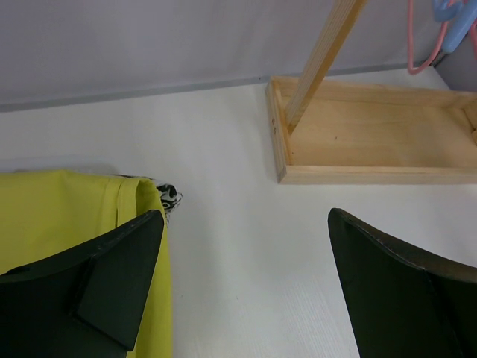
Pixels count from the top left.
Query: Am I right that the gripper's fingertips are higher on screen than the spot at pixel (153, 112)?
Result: no
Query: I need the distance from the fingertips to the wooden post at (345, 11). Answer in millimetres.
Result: roughly 344 millimetres
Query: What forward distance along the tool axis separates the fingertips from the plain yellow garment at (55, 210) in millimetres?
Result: roughly 66 millimetres
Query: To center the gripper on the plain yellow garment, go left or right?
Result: left
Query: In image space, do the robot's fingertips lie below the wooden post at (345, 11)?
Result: yes
